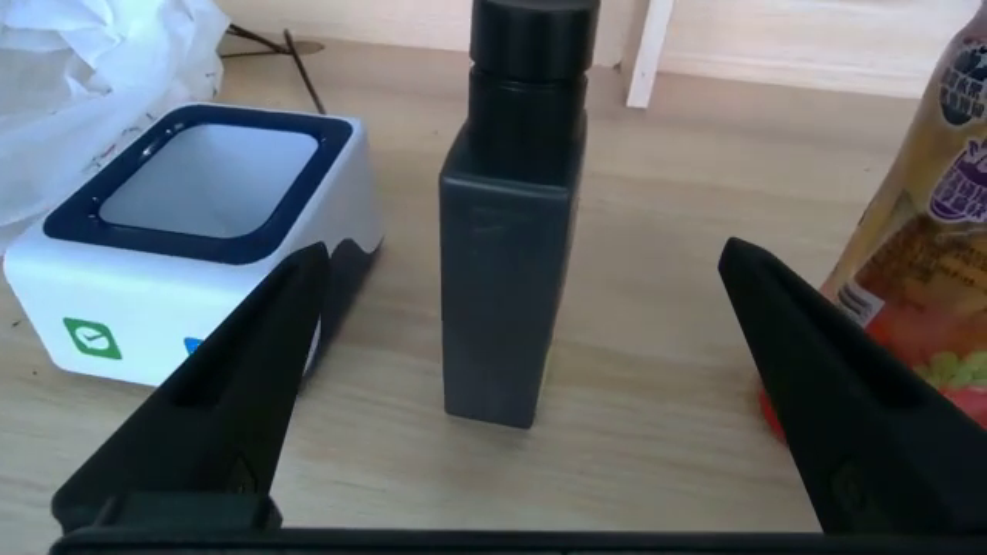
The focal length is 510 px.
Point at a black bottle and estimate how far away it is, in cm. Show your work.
Pixel: (512, 170)
Opposite edges: (440, 196), (574, 216)
Size in pixels = √((574 - 440)² + (216 - 196)²) = 135 px
True size ≈ 3.4 cm
Distance from the camera = focal length · true size / size in pixels = 510 · 3.4 / 135 = 12.8 cm
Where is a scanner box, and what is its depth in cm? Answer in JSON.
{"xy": [241, 182], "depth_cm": 19.9}
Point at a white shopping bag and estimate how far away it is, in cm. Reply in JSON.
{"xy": [108, 60], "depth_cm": 39.4}
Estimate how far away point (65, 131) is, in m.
0.275
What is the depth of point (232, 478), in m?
0.076
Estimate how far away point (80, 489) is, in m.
0.064
